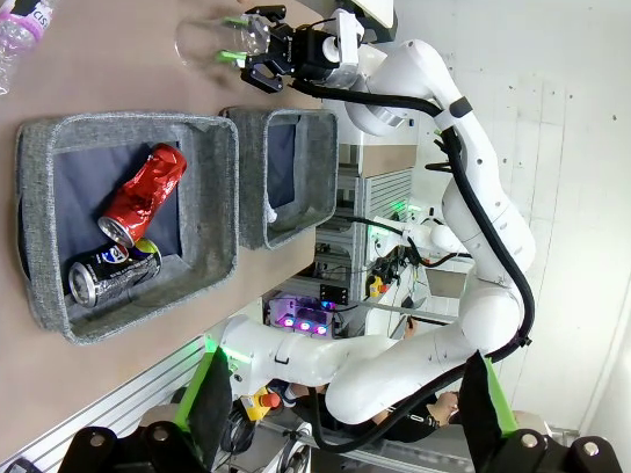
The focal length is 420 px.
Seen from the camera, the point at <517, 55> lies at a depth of 284.7 cm.
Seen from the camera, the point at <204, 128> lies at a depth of 54.6 cm.
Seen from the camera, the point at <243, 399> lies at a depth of 101.3 cm.
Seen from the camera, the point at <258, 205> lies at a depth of 63.3 cm.
